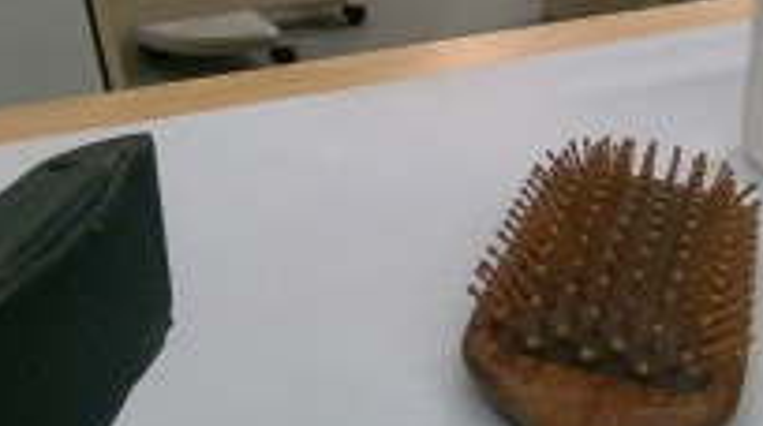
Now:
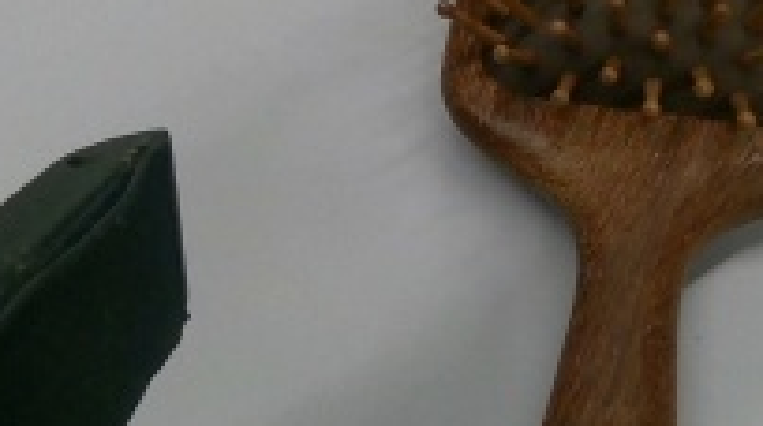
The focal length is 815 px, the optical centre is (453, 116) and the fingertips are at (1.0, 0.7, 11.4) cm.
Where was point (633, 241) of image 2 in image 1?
out of view
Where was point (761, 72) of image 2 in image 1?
[661, 354]
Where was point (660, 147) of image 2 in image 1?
[593, 391]
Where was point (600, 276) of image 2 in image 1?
out of view
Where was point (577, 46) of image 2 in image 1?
[549, 324]
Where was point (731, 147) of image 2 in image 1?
[638, 397]
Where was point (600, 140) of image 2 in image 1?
[555, 383]
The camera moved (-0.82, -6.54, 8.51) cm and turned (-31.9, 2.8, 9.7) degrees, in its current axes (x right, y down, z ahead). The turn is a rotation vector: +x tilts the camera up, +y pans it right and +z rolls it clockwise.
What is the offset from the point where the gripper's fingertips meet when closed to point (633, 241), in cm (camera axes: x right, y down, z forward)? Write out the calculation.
Match in image 1: out of view, so can't triangulate
Depth ≈ 13.7 cm
Right of the camera = (x − centre x) × depth ÷ focal length = (633 − 453) × 13.7 ÷ 815 = 3.0 cm
Down from the camera = (y − centre y) × depth ÷ focal length = (241 − 116) × 13.7 ÷ 815 = 2.1 cm
From the fingertips = (right, down, depth) − fingertips = (3.0, 2.1, 13.7) − (1.0, 0.7, 11.4) = (2.0, 1.4, 2.3) cm
If I closed now, would that point be between the fingertips? no
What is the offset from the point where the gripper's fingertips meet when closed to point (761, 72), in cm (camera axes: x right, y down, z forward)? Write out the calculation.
Match in image 1: (661, 354)
Lens distortion: small
Without the rotation = (661, 354) rotated by (31.9, -2.8, -9.7) degrees = (617, -146)
Shift in y = -146 − 72 = -218 px
Pixels from centre = -146 − 116 = -262 px
Depth = (focal length × move down − pixels from centre × move ahead) ÷ shift = (815 × (-6.54) − (-262) × 8.51) ÷ (-218) = (-5330.1 − (-2229.62)) ÷ (-218) = -3100.48 ÷ (-218) = 14.2 cm
Right of the camera = (x − centre x) × depth ÷ focal length = (761 − 453) × 14.2 ÷ 815 = 5.4 cm
Down from the camera = (y − centre y) × depth ÷ focal length = (72 − 116) × 14.2 ÷ 815 = -0.8 cm
From the fingertips = (right, down, depth) − fingertips = (5.4, -0.8, 14.2) − (1.0, 0.7, 11.4) = (4.4, -1.5, 2.8) cm
If I closed now, would that point be between the fingertips? no
